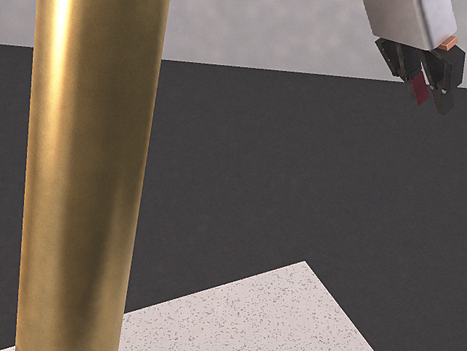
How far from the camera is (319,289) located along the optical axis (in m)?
1.043

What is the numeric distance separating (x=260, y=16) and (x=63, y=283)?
9.184 feet

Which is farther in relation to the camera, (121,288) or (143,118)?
(121,288)

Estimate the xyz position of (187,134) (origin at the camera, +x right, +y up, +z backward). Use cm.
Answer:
(-17.5, 15.5, -289.1)

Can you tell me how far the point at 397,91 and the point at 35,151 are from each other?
113.29 inches

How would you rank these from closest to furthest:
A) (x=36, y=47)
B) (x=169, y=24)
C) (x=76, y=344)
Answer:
(x=36, y=47) → (x=76, y=344) → (x=169, y=24)

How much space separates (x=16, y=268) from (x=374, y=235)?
1.125 meters

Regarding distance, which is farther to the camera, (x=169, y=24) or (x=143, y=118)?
(x=169, y=24)

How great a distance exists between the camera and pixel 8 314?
83.11 inches

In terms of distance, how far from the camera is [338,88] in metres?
3.223

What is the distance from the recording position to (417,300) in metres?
2.211

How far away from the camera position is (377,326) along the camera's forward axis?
212.1cm

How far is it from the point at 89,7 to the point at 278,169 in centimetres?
231.5

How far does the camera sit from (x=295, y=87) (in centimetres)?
322.0

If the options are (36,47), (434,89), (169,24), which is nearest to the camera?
(36,47)

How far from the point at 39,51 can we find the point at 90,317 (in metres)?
0.194

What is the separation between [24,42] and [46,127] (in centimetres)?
313.4

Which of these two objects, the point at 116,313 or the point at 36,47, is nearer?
the point at 36,47

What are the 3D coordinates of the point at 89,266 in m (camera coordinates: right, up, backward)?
(-0.098, -0.062, -0.513)

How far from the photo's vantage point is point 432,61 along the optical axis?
71.4 centimetres

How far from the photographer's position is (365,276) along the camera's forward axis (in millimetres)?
2284

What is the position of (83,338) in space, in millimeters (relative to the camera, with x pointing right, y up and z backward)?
(-108, -117, -544)

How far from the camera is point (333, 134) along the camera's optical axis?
115.31 inches
